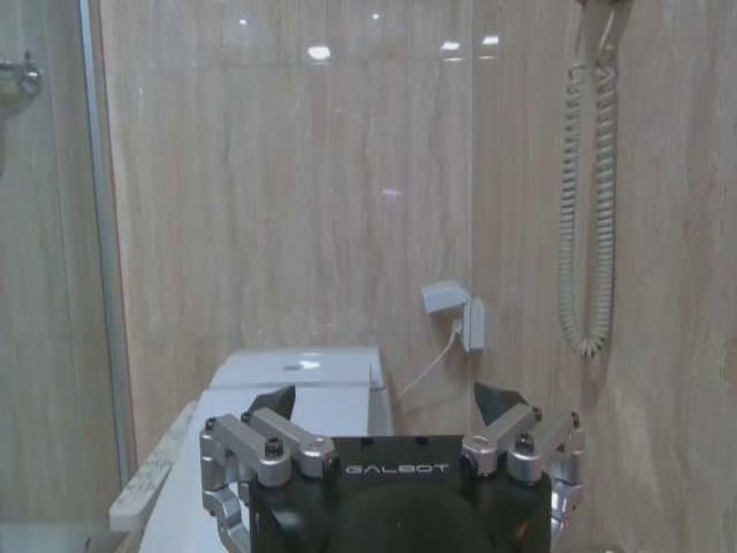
In this picture, how far from the camera is the surface at x=309, y=78? Answer in metres. Return JSON.
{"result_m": 1.047}
How far is the surface at x=355, y=82 away from the surface at x=343, y=177? Answer in metres. Return JSON.
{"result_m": 0.203}
Is it the surface at x=228, y=381 or the surface at x=420, y=203 that's farther from the camera? Return JSON.
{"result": "surface at x=420, y=203"}
What distance is the surface at x=124, y=235 from the camera at? Answer in metres. Return JSON.
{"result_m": 1.100}
Between the surface at x=228, y=381 and the surface at x=124, y=235, what's the distance? Answer in metres. Return JSON.
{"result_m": 0.541}
How far is the surface at x=343, y=177 from where the picture was taken? Answer in metres. Return JSON.
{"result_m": 1.071}
Tell me the distance from the viewpoint to the surface at x=355, y=82. Answer in metres. Return JSON.
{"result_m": 1.048}
Depth reading at the surface at x=86, y=370? Answer in metres. Return JSON.
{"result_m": 1.074}
